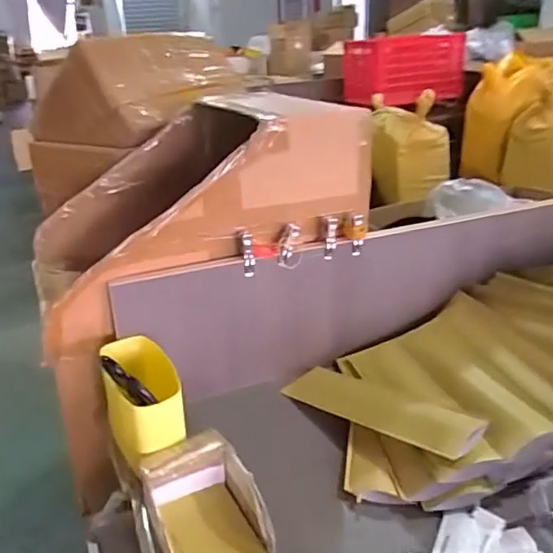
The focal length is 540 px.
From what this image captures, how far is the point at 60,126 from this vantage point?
1133mm

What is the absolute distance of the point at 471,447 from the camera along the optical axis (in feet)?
1.983

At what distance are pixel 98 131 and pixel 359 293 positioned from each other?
631 millimetres

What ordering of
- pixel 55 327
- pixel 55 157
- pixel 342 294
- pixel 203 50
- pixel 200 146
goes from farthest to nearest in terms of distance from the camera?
pixel 203 50 → pixel 55 157 → pixel 200 146 → pixel 342 294 → pixel 55 327

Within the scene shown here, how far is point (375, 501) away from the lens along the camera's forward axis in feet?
1.978

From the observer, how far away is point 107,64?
3.389ft

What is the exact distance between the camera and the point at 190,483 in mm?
595

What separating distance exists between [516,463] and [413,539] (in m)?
0.138

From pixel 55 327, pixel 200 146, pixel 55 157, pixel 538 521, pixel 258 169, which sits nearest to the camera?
pixel 538 521

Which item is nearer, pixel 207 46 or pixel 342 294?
pixel 342 294

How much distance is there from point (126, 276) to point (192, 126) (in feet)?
1.330

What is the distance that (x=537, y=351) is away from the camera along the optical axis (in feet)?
2.272

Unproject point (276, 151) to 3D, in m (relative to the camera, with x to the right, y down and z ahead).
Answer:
(-0.002, -0.170, 0.720)

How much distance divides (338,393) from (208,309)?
0.708 ft

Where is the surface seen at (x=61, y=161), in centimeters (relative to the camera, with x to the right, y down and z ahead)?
(-46.7, -24.9, 112.8)

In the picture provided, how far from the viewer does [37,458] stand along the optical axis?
2099mm

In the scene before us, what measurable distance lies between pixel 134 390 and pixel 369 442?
0.286m

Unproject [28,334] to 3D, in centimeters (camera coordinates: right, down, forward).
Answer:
(-105.4, 24.4, 223.6)

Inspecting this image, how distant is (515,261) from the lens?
90.2 centimetres

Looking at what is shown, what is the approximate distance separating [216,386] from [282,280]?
8.06 inches

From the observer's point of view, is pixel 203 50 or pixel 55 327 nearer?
pixel 55 327

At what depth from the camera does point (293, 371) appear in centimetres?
82.0

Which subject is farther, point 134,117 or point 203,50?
point 203,50
